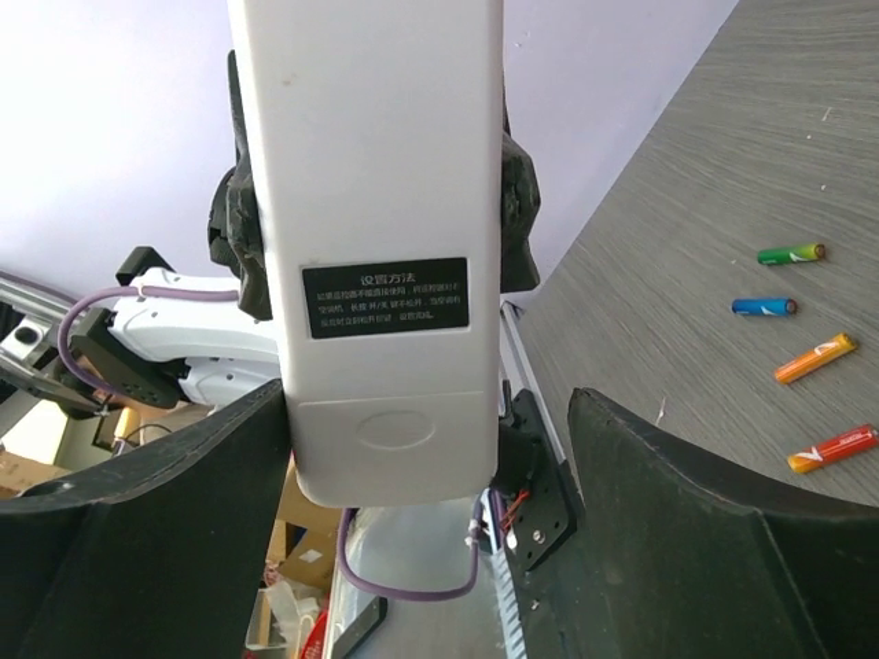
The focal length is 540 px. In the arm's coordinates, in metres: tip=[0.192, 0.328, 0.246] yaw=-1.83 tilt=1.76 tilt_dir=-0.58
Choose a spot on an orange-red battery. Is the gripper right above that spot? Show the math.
Orange-red battery: pixel (819, 453)
Spot straight below the gripper: right of the image
Error right in the image ≈ 0.018 m (measured parallel to the ground, though from here the point appears left of the landing spot)
Error up in the image ≈ 0.085 m
Image right, in the arm's axes = (cos(yaw), sin(yaw)) = (cos(-1.83), sin(-1.83)) = (-0.256, -0.967)
Image up, in the arm's axes = (-sin(yaw), cos(yaw)) = (0.967, -0.256)
Move = error right · image right + error up · image up = 0.018 · (-0.256, -0.967) + 0.085 · (0.967, -0.256) = (0.078, -0.039) m
Target = tip + move = (0.192, 0.328) + (0.078, -0.039) = (0.270, 0.289) m
Length of the move = √(0.078² + (-0.039)²) = 0.087 m
Lined up (within 0.02 m)? 0.087 ≥ 0.02, so no
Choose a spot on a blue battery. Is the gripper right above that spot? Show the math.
Blue battery: pixel (756, 305)
Spot straight below the gripper: right of the image
Error right in the image ≈ 0.052 m (measured parallel to the ground, though from here the point appears left of the landing spot)
Error up in the image ≈ 0.192 m
Image right, in the arm's axes = (cos(yaw), sin(yaw)) = (cos(-1.83), sin(-1.83)) = (-0.256, -0.967)
Image up, in the arm's axes = (-sin(yaw), cos(yaw)) = (0.967, -0.256)
Move = error right · image right + error up · image up = 0.052 · (-0.256, -0.967) + 0.192 · (0.967, -0.256) = (0.172, -0.099) m
Target = tip + move = (0.192, 0.328) + (0.172, -0.099) = (0.364, 0.229) m
Length of the move = √(0.172² + (-0.099)²) = 0.198 m
Lined up (within 0.02 m)? 0.198 ≥ 0.02, so no
